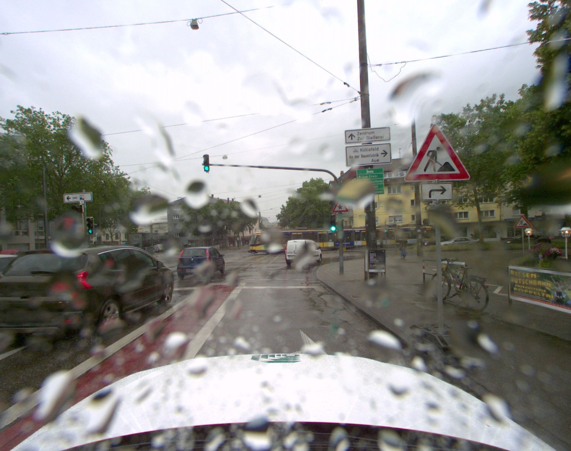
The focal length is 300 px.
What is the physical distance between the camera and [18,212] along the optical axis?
3473 centimetres

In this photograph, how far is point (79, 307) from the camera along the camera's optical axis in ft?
14.4

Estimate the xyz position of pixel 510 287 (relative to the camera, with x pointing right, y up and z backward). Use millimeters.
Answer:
(4168, -1159, -5673)

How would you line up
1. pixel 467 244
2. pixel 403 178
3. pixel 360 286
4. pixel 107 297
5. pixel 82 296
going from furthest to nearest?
1. pixel 467 244
2. pixel 360 286
3. pixel 107 297
4. pixel 82 296
5. pixel 403 178

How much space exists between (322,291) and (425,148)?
20.9ft

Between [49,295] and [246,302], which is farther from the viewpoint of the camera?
[246,302]

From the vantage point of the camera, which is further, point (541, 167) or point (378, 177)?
point (541, 167)

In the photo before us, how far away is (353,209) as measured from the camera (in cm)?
1201

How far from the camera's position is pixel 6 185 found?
37.5m

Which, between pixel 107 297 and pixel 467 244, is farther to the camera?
pixel 467 244

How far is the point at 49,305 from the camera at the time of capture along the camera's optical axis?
418cm

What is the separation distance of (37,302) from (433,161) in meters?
5.92

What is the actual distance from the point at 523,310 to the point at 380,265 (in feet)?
16.0

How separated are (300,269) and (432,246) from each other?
2119 centimetres

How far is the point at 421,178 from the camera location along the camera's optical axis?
3.97 m

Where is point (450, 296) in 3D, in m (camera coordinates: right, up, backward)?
(3.88, -1.67, -7.12)

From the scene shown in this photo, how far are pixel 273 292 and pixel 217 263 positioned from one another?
4803mm

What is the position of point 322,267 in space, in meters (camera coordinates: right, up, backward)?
(2.24, -2.56, -18.26)

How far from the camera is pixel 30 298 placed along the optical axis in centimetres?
408

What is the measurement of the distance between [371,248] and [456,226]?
50020 millimetres

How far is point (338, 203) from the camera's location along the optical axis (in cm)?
1505

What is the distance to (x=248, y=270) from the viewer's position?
55.2 ft

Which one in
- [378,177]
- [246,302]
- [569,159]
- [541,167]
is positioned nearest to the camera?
[246,302]
